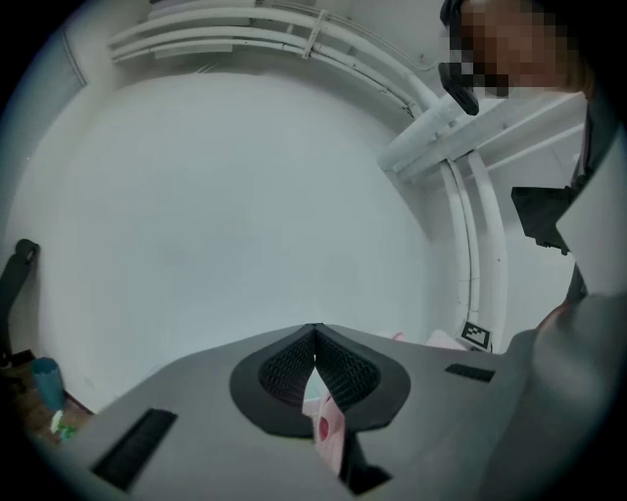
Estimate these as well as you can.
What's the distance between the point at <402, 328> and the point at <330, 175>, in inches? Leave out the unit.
37.6

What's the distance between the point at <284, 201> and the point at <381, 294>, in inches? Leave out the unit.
25.9

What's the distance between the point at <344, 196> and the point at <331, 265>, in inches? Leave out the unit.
14.4

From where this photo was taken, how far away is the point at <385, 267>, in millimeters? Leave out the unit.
751

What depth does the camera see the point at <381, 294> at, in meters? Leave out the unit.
0.717

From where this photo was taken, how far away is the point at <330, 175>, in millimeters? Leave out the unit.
719

